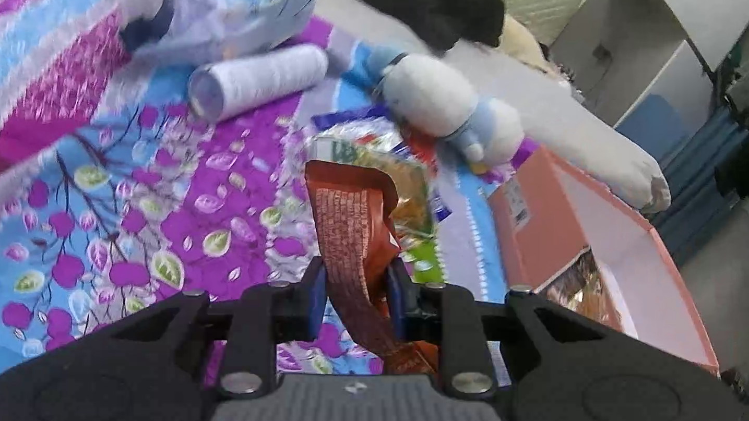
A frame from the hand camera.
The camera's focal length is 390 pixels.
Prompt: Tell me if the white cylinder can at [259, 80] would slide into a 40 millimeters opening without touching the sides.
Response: no

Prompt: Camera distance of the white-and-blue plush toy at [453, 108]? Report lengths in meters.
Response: Close to 0.512 meters.

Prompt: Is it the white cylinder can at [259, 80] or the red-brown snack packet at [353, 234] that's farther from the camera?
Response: I'd go with the white cylinder can.

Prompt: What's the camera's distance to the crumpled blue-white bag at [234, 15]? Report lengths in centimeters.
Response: Roughly 42.3 centimeters.

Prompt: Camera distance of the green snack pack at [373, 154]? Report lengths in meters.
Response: 0.434 meters or so.

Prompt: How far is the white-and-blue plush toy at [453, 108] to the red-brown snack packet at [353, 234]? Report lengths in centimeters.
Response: It comes to 40.4 centimeters.

